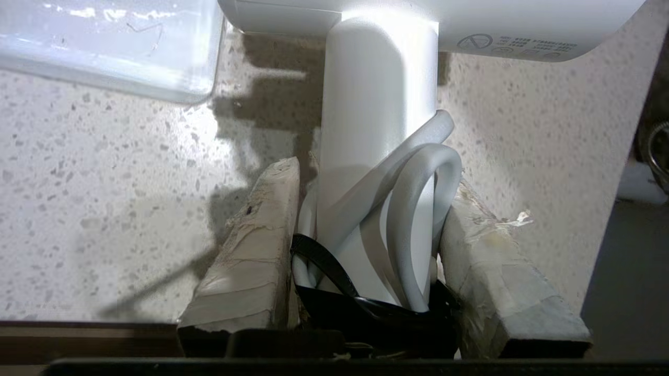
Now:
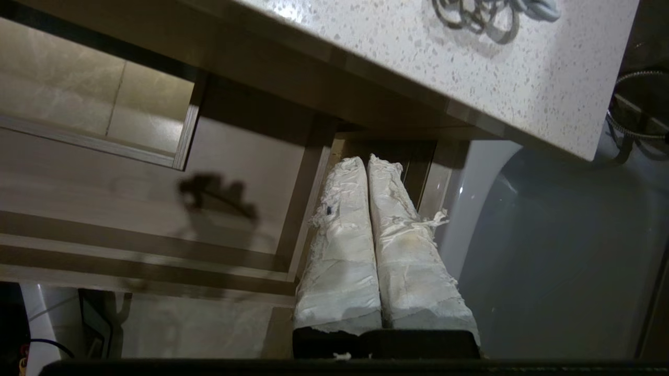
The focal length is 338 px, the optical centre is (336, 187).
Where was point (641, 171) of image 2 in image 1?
out of view
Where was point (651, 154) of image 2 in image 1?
out of view
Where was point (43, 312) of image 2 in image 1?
out of view
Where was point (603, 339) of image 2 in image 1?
out of view
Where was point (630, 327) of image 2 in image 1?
out of view
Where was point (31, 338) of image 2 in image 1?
out of view
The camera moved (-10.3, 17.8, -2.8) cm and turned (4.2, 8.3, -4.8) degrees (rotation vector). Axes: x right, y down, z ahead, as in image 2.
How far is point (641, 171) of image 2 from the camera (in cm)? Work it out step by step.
In image 1: out of view, so can't triangulate
Depth ≈ 74.4 cm
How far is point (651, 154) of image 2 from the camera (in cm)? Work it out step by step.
In image 1: out of view, so can't triangulate
Depth ≈ 72.5 cm
